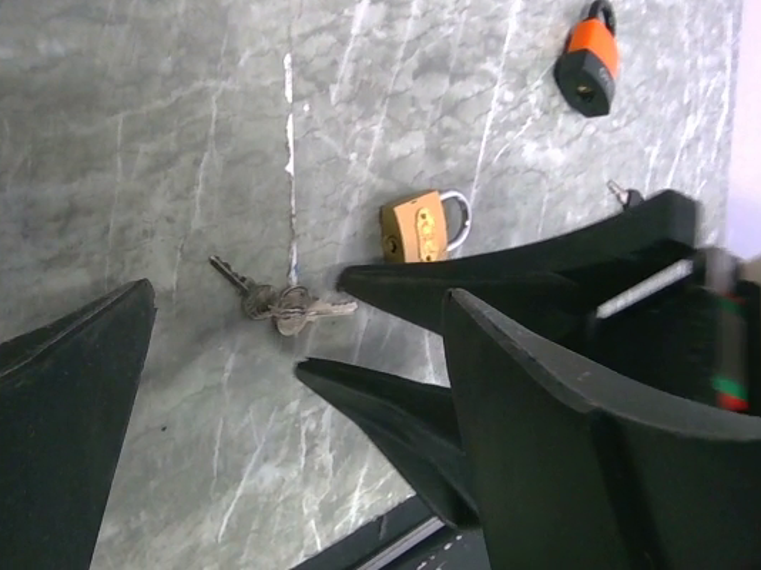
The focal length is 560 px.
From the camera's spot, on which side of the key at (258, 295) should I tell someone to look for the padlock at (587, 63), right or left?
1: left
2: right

2

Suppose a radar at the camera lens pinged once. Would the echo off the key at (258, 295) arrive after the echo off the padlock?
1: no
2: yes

1

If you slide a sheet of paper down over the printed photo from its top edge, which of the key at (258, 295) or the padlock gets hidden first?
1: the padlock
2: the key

1

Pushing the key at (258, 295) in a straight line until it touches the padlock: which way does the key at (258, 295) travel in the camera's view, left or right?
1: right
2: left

1

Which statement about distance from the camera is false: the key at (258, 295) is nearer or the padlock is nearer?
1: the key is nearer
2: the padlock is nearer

2

